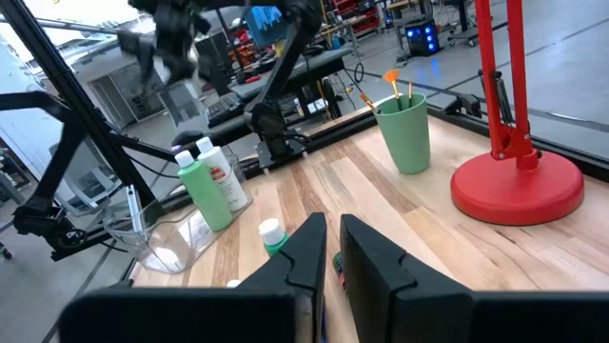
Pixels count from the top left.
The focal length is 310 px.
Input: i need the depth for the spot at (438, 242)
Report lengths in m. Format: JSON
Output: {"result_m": 0.392}
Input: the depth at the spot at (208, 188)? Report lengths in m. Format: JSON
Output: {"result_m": 0.588}
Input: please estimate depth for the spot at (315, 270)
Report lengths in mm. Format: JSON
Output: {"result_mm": 67}
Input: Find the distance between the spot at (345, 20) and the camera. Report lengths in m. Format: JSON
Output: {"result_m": 5.089}
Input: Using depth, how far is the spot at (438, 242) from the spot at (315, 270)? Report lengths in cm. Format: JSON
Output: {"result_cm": 37.1}
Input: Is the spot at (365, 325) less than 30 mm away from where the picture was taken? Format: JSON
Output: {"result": false}
